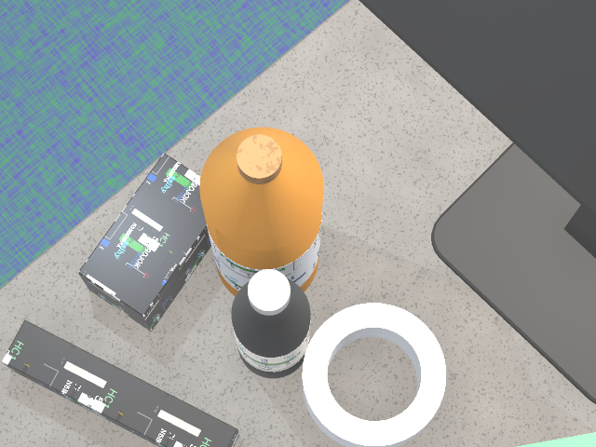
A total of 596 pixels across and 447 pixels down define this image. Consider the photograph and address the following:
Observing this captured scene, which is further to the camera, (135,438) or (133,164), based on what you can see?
(133,164)

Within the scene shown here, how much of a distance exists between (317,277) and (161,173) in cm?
16.3

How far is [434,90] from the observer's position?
140.3 centimetres

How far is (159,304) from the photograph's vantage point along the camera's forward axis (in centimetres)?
131.4

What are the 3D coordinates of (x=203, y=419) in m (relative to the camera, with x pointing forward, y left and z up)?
(1.287, 0.075, -0.156)

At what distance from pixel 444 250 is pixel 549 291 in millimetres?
94

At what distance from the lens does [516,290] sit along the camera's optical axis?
135.2 cm

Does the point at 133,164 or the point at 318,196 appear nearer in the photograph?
the point at 318,196

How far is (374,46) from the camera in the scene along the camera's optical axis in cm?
141.2

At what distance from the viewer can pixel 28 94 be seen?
210.1cm

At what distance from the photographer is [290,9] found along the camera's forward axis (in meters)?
2.129

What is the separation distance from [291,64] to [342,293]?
0.208 metres

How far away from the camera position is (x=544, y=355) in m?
1.341

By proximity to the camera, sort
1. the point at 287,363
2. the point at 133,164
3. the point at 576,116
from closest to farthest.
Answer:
the point at 576,116
the point at 287,363
the point at 133,164

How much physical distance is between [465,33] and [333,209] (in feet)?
0.881

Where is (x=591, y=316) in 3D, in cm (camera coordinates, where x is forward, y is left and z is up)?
(134.7, -24.5, -7.7)

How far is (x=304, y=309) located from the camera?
3.955 feet
